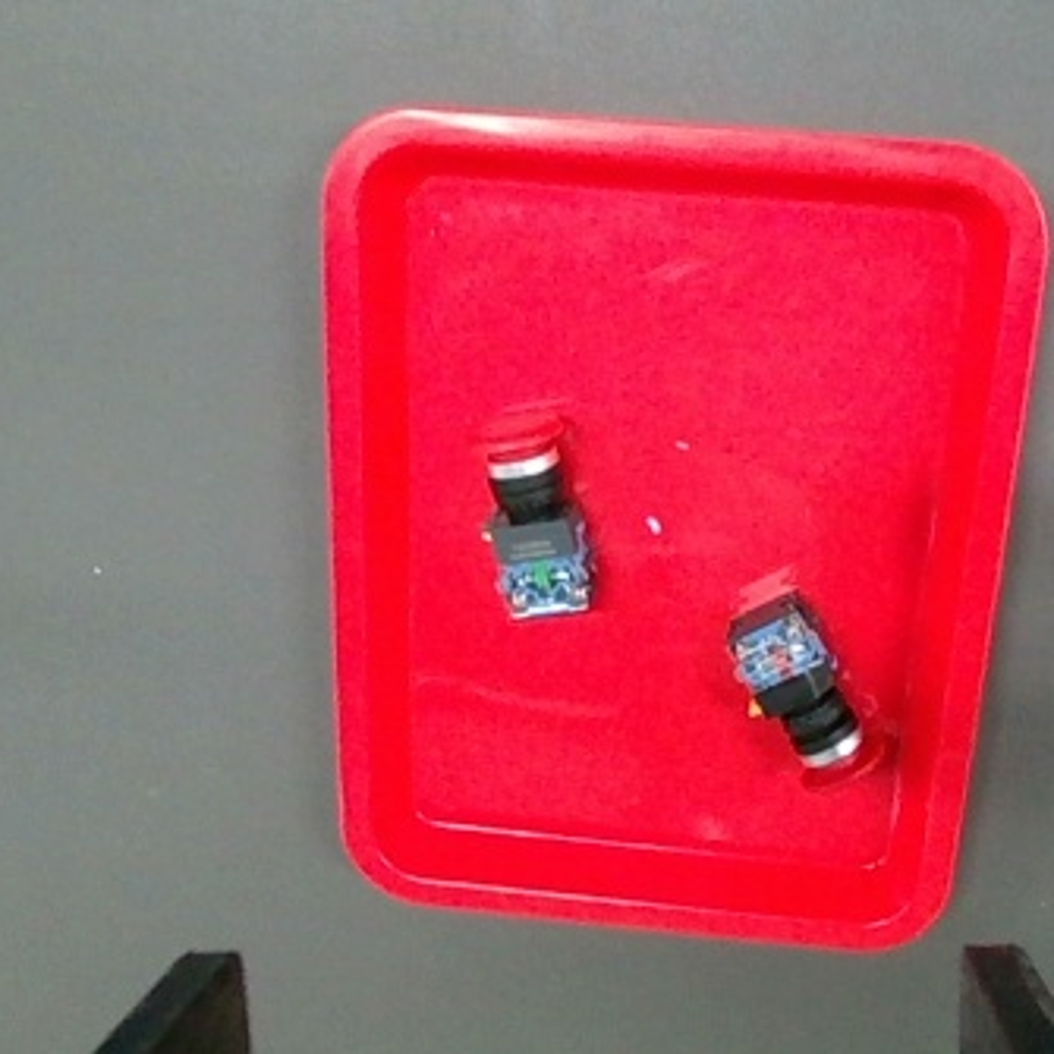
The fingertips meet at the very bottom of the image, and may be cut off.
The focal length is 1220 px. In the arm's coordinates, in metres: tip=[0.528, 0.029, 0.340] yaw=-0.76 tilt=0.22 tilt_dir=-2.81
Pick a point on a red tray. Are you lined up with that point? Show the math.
Red tray: pixel (778, 331)
Where the gripper would land: (744, 484)
Offset right in the picture ≈ 0.014 m
Offset up in the picture ≈ 0.060 m
Picture right, in the arm's axes = (cos(yaw), sin(yaw)) = (cos(-0.76), sin(-0.76)) = (0.725, -0.689)
Picture up, in the arm's axes = (-sin(yaw), cos(yaw)) = (0.689, 0.725)
Move = offset right × picture right + offset up × picture up = 0.014 × (0.725, -0.689) + 0.060 × (0.689, 0.725) = (0.051, 0.034) m
Target = tip + move = (0.528, 0.029) + (0.051, 0.034) = (0.579, 0.063) m
Length of the move = √(0.051² + 0.034²) = 0.061 m
Lined up (within 0.02 m)? 0.061 ≥ 0.02, so no
